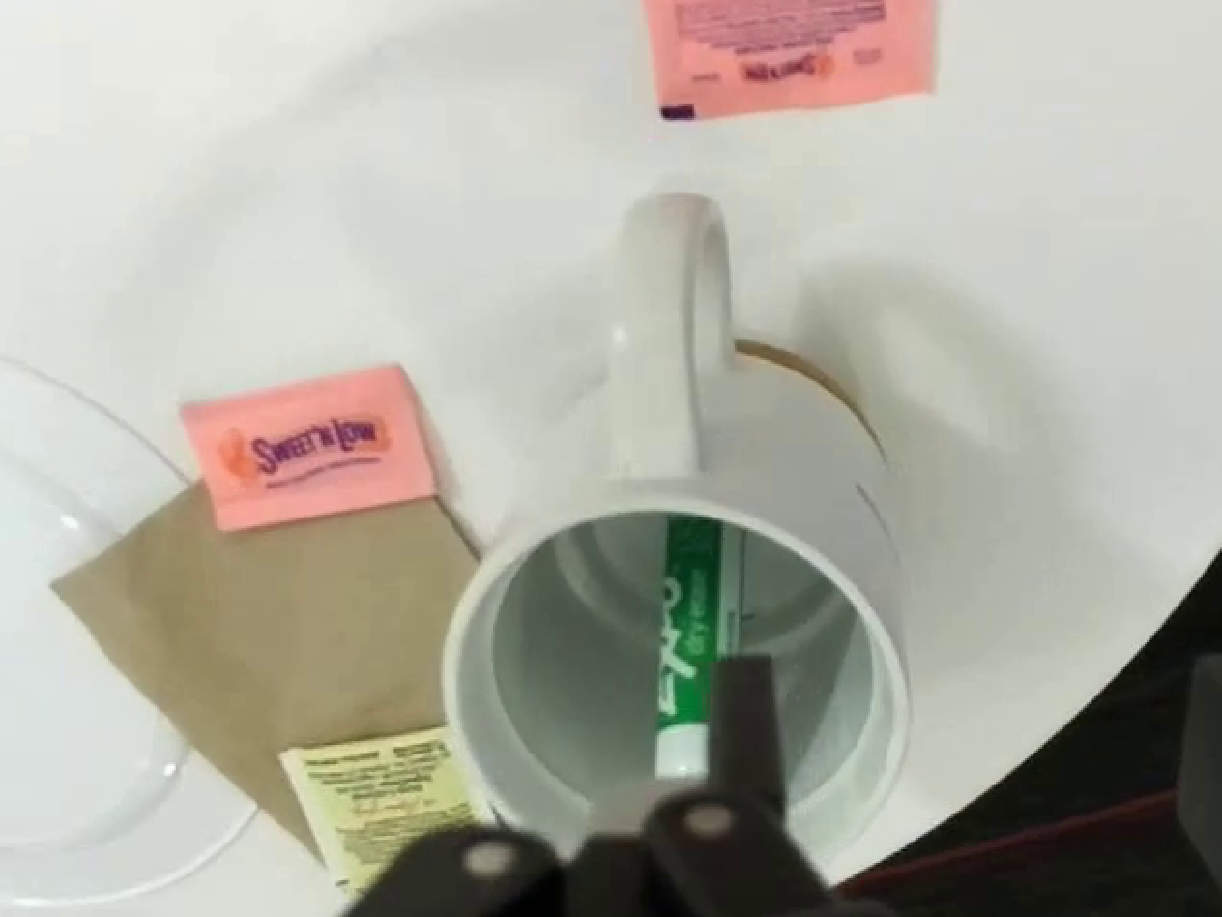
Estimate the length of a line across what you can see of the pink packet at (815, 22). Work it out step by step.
True size ~ 6.2 cm
Edge pixels: (653, 46), (932, 6)
Size in the image = sqrt((932 - 653)**2 + (46 - 6)**2) = 282 px
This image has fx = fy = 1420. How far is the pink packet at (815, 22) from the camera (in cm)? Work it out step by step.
Distance from the camera = focal length * true size / size in the image = 1420 * 6.2 / 282 = 31.2 cm
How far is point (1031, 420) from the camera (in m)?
0.354
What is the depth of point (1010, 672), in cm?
38.9
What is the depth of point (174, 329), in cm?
35.8
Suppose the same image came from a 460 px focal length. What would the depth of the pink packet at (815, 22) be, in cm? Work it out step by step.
Distance from the camera = focal length * true size / size in the image = 460 * 6.2 / 282 = 10.1 cm
